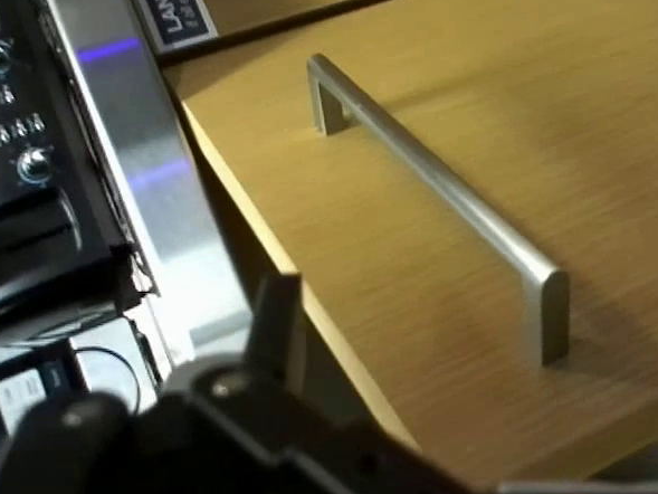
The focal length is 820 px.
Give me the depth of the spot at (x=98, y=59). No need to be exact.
roughly 41 centimeters

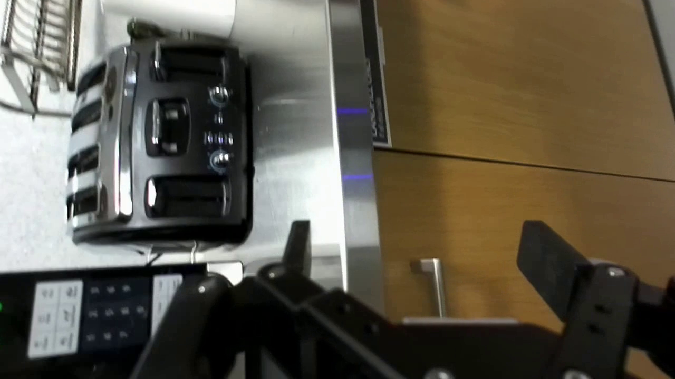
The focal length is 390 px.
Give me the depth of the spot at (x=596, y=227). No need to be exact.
roughly 55 centimeters

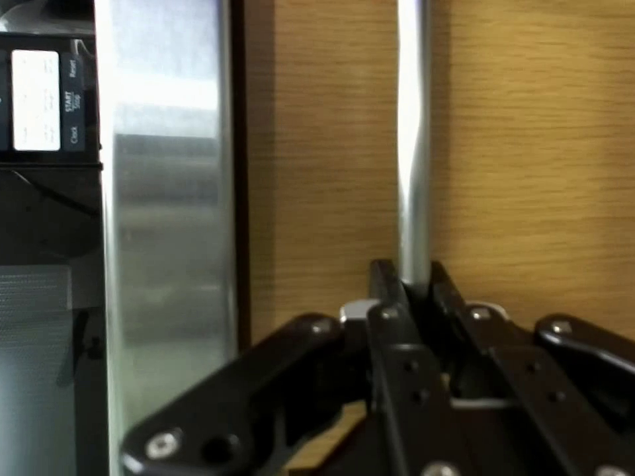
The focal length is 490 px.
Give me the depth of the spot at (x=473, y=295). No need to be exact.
roughly 18 centimeters

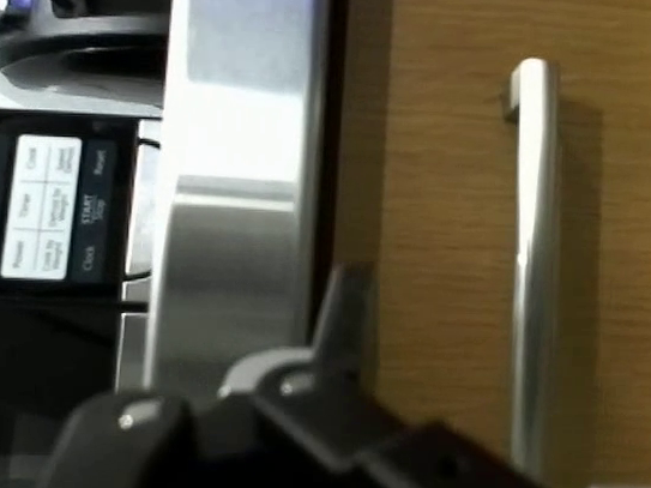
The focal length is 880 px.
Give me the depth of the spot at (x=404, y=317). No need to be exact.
roughly 24 centimeters

